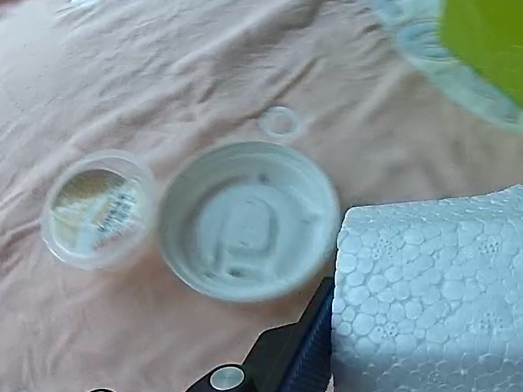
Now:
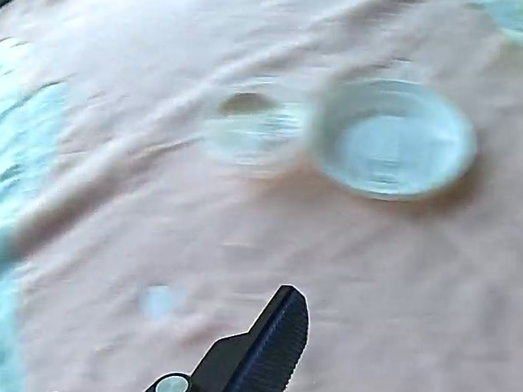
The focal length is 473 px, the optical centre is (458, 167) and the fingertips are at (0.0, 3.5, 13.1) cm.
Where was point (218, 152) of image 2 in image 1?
[58, 247]
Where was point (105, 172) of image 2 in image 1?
out of view
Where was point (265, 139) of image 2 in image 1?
[101, 231]
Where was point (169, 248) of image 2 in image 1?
[31, 350]
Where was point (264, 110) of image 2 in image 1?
[105, 192]
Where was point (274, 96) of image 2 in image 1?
[119, 172]
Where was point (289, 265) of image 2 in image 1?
[141, 376]
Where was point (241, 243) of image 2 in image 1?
[93, 349]
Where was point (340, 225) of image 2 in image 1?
[193, 327]
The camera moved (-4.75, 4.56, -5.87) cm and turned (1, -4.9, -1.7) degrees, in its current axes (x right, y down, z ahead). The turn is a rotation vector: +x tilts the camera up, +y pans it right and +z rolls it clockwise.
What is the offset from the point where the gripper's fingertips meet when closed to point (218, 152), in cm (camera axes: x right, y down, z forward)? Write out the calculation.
Match in image 1: (58, 247)
Lens distortion: too large to triangulate
Depth ≈ 23.7 cm
Right of the camera ≈ -13.2 cm
Down from the camera ≈ -0.8 cm
From the fingertips = (right, down, depth) − fingertips = (-13.2, -0.8, 23.7) − (0.0, 3.5, 13.1) = (-13.2, -4.3, 10.6) cm
Is that point where the fingertips would close? no
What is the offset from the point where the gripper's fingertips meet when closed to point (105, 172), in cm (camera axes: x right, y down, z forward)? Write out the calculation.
Match in image 1: out of view, so can't triangulate
Depth ≈ 24.7 cm
Right of the camera ≈ -23.2 cm
Down from the camera ≈ 0.3 cm
From the fingertips = (right, down, depth) − fingertips = (-23.2, 0.3, 24.7) − (0.0, 3.5, 13.1) = (-23.2, -3.2, 11.6) cm
Is that point where the fingertips would close? no
